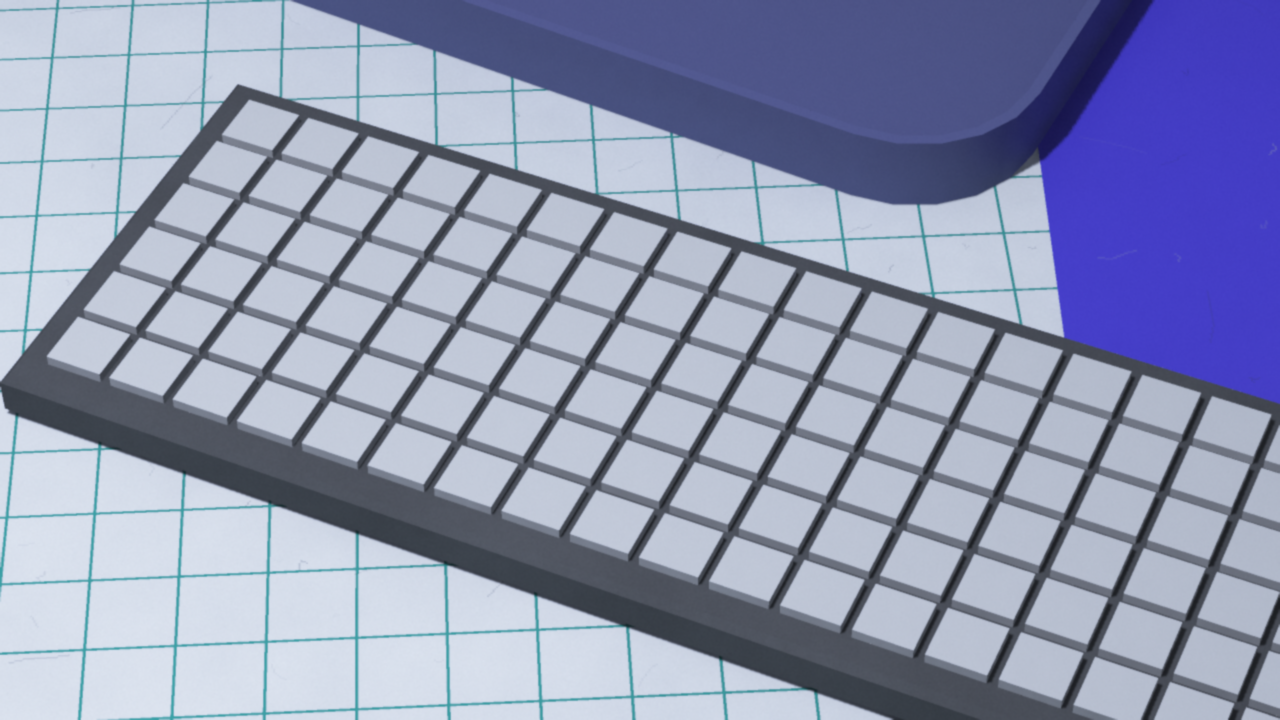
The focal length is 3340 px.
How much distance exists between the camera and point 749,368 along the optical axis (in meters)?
0.882

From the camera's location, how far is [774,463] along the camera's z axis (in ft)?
2.815

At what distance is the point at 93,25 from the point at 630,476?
255mm

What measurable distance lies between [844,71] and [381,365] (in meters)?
0.185

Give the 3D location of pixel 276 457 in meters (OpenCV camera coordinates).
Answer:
(-0.094, 0.025, 0.860)

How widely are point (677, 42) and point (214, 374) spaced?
194mm

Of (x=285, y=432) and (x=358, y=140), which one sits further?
(x=358, y=140)

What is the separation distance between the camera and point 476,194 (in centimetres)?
92.4

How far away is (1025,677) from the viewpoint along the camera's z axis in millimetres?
806

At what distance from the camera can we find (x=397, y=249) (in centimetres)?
91.2

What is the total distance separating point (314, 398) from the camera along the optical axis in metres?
0.870

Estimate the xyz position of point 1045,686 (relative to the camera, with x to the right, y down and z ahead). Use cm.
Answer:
(9.8, 7.9, 80.4)

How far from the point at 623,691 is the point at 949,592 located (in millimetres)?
84

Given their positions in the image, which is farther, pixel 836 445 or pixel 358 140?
pixel 358 140

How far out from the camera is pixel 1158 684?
0.808 m

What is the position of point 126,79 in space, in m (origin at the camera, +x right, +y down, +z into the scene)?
(-0.151, -0.083, 0.983)

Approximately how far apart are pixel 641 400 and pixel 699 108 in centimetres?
11.7

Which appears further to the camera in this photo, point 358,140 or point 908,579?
point 358,140

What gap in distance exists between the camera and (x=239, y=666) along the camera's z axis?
2.724ft

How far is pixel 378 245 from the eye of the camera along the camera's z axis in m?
0.910

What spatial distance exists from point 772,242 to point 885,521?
120mm
